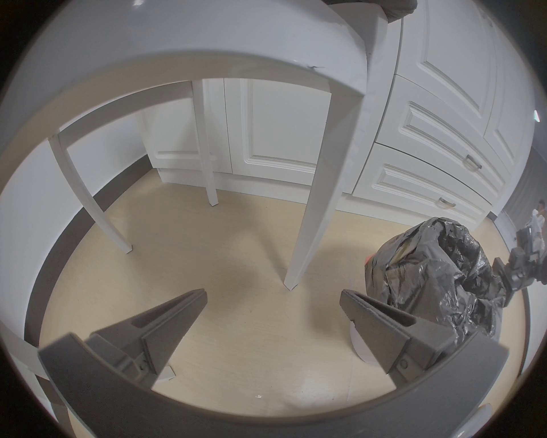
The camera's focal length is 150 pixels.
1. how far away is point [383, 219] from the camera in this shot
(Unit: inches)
About 19.3 in
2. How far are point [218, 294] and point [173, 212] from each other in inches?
About 13.5 in
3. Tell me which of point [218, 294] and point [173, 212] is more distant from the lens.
Point [173, 212]
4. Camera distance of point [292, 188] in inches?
About 19.2 in
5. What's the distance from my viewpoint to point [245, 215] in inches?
About 18.6 in
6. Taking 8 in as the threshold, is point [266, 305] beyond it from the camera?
Yep
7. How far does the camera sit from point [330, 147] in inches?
About 4.2 in
